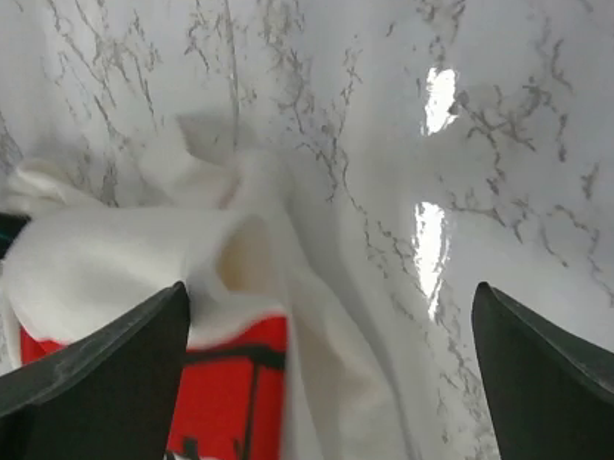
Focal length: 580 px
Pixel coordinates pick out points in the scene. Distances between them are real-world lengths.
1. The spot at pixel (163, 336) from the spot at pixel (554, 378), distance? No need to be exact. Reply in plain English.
About 8 centimetres, straight-line.
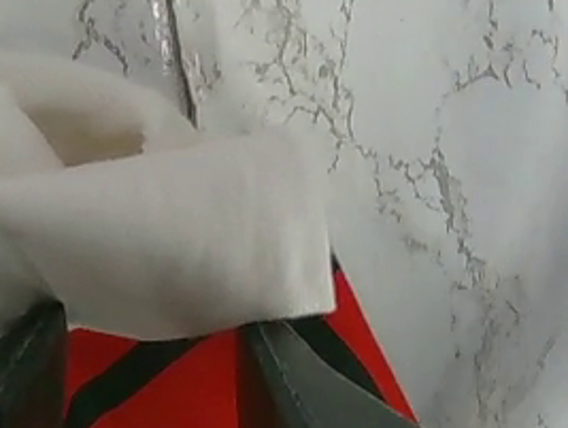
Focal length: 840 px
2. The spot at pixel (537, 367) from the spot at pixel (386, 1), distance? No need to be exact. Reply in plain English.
About 16 centimetres, straight-line.
